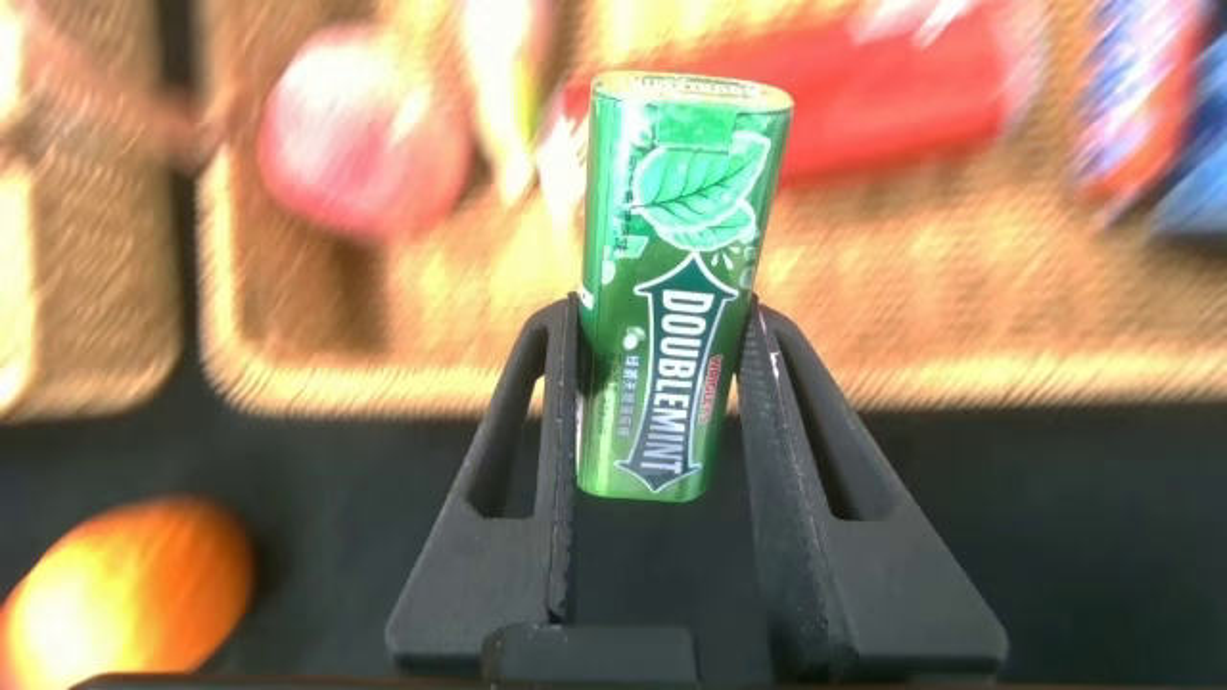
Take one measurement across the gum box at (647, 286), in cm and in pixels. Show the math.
Physical span ≈ 3.0 cm
Edges: (583, 280), (753, 296)
Span in pixels = √((753 − 583)² + (296 − 280)²) = 171 px
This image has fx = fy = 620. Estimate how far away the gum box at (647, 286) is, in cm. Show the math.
Depth = focal length × physical span ÷ span in pixels = 620 × 3.0 ÷ 171 = 10.9 cm
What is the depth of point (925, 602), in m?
0.070
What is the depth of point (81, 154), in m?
0.260
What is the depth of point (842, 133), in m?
0.197
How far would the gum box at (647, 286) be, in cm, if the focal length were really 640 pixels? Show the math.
Depth = focal length × physical span ÷ span in pixels = 640 × 3.0 ÷ 171 = 11.2 cm
